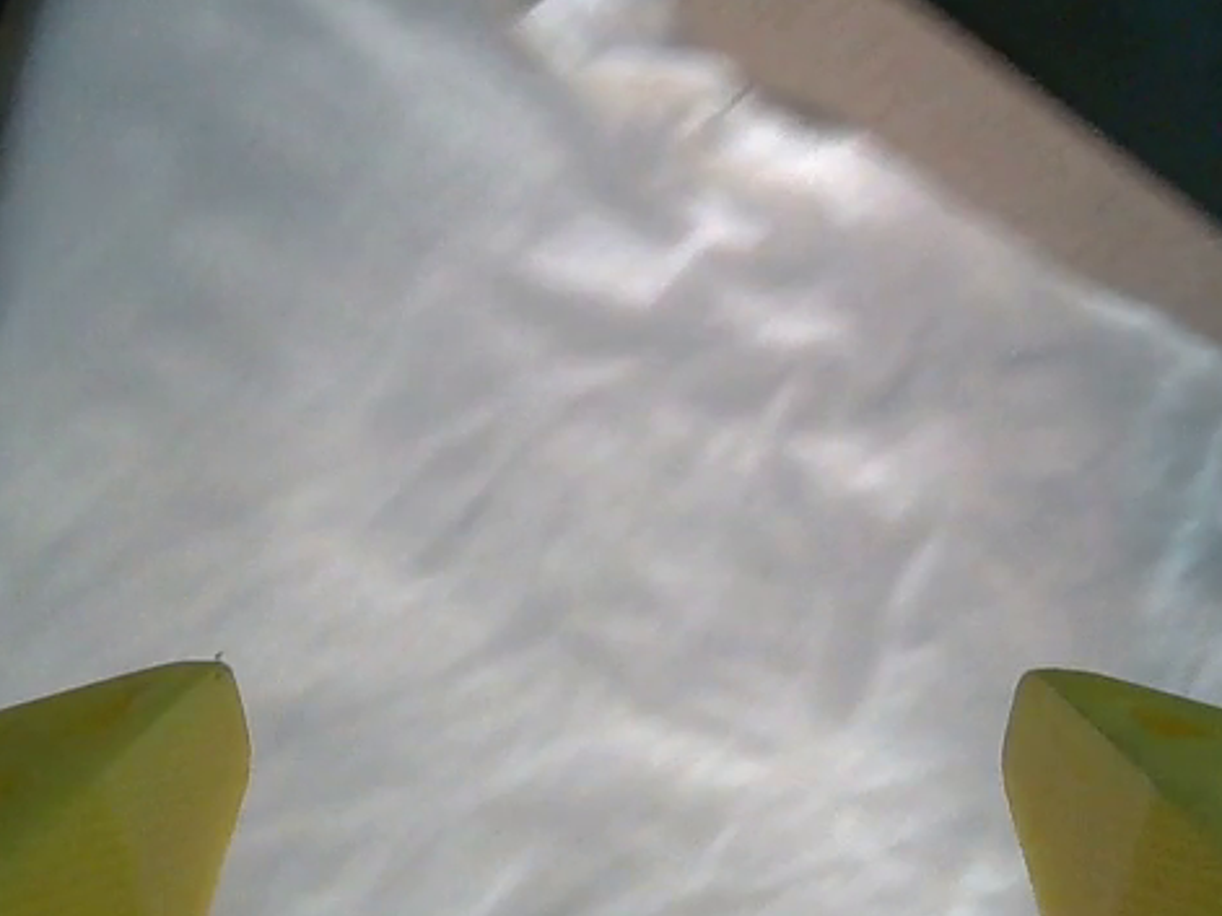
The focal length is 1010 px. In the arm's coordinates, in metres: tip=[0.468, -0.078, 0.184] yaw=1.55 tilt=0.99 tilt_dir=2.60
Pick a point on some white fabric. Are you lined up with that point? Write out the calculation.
White fabric: pixel (623, 478)
Going straight down, the gripper lands at: (169, 706)
Offset right in the image ≈ 0.119 m
Offset up in the image ≈ 0.065 m
Image right, in the arm's axes = (cos(yaw), sin(yaw)) = (cos(1.55), sin(1.55)) = (0.021, 1.000)
Image up, in the arm's axes = (-sin(yaw), cos(yaw)) = (-1.000, 0.021)
Move = offset right * image right + offset up * image up = 0.119 * (0.021, 1.000) + 0.065 * (-1.000, 0.021) = (-0.063, 0.120) m
New position = tip + move = (0.468, -0.078) + (-0.063, 0.120) = (0.405, 0.042) m
Distance to move = sqrt((-0.063)^2 + 0.120^2) = 0.136 m
Lined up (within 0.02 m)? 0.136 >= 0.02, so no
